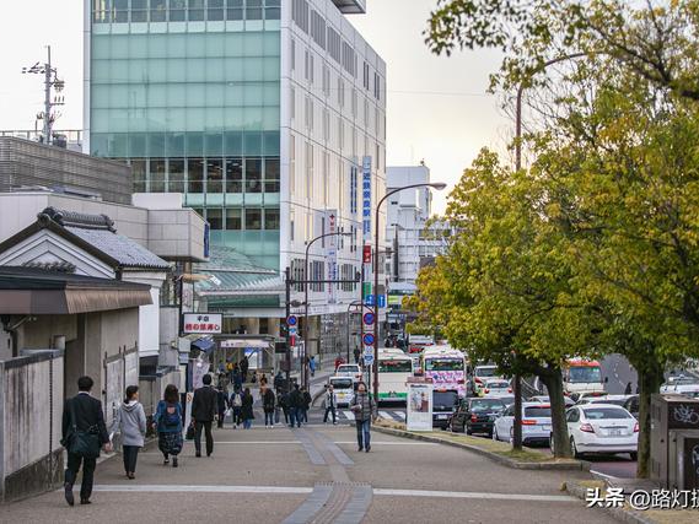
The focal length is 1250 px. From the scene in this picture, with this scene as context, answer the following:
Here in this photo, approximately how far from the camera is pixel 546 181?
20473 millimetres

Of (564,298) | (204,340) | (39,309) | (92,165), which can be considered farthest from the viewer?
(92,165)

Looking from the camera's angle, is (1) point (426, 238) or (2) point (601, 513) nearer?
(2) point (601, 513)

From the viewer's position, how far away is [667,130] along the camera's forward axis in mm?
13324

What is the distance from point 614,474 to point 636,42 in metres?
15.5

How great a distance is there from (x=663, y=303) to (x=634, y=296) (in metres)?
0.37

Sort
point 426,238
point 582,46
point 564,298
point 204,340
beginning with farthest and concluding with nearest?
point 204,340 > point 426,238 > point 564,298 > point 582,46

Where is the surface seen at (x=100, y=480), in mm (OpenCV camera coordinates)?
(-3691, 3237, 18544)

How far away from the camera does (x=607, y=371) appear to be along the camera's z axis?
7944 centimetres

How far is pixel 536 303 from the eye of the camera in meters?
22.4

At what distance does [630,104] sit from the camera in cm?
1359

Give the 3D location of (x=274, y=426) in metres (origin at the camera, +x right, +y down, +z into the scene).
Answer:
(-2.81, 6.18, 46.98)

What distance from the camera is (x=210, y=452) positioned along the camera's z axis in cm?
2424

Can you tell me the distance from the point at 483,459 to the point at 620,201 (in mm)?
13379

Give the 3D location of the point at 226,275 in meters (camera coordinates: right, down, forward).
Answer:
(-7.00, 0.77, 71.34)

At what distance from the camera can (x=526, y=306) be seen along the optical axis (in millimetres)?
22427

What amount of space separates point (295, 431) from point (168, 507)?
83.5 ft

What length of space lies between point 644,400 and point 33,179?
38701 mm

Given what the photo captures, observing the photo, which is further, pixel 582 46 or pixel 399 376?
pixel 399 376

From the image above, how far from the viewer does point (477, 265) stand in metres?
25.6

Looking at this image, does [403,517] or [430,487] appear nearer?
[403,517]

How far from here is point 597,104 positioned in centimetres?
1451

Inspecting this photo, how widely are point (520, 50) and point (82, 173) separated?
1981 inches
